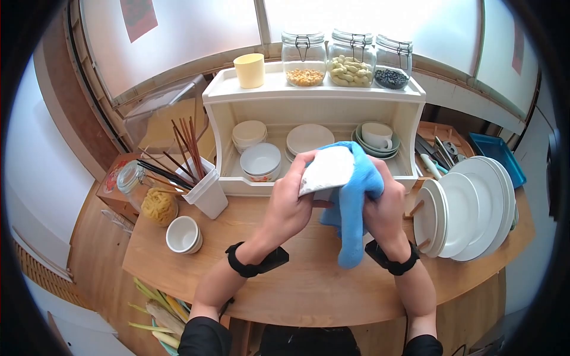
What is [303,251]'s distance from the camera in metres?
0.404

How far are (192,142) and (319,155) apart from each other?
1.031ft

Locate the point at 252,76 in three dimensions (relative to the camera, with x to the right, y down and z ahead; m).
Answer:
(-0.076, -0.242, 0.394)

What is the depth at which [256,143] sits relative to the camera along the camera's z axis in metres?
0.541

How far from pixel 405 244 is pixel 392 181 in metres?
0.111

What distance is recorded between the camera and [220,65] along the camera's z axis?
51.0 centimetres

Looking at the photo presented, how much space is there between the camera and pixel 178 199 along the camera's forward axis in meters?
0.514

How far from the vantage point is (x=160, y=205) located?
1.387 ft

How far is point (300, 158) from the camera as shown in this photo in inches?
9.87

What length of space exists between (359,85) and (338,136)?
0.260m

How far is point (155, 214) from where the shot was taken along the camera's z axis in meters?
0.412

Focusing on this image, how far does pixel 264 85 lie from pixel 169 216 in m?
0.454

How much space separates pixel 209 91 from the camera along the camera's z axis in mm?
399

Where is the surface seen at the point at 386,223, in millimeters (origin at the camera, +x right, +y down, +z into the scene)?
(141, 64, 214)

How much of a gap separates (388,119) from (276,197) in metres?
0.545

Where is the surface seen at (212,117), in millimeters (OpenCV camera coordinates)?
(-187, -155, 444)

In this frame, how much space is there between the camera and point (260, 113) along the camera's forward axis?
60.4cm
